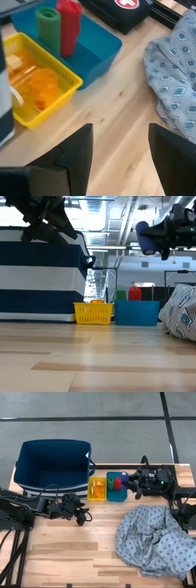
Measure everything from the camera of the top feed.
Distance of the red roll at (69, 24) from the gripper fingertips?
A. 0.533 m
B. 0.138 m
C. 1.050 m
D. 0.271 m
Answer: D.
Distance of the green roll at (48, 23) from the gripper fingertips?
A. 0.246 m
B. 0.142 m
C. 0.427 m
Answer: A.
